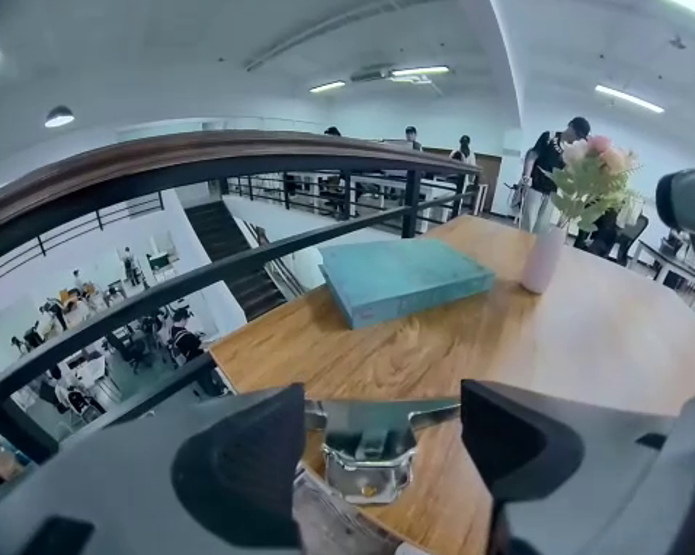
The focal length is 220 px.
**Point column 317, row 151 is how far from point column 500, row 284, in centimetres?**
45.1 centimeters.

**how much behind point column 492, row 304 is point column 500, row 284
Use centimetres.**
5.1 centimeters.

**How far would I have to move to get from point column 271, row 270 to point column 527, row 310 in a straight line, in centimetres?**
499.5 centimeters.

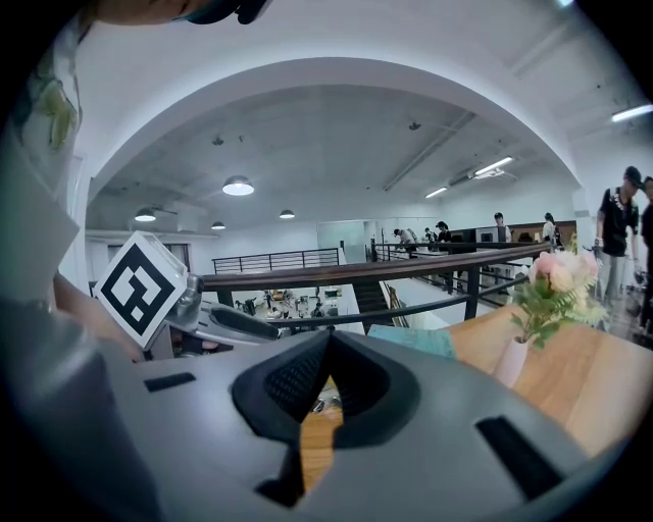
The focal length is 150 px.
**Point column 428, row 296 is how far from point column 441, row 163, in centimetres?**
375.1 centimeters.

**How far would I have to move to get from point column 259, row 351 to point column 360, row 115 in a straight line, in centimetres?**
331.6 centimeters.

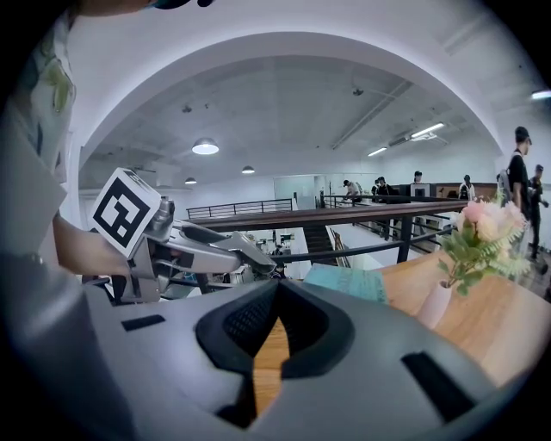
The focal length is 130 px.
**Point column 318, row 115 is how far from point column 388, row 231, in centimetres?**
344.6 centimeters.

**How far would I have to move to get from point column 368, row 158 to point column 368, row 128 in a straight line, in centimetres?**
180.6 centimeters.

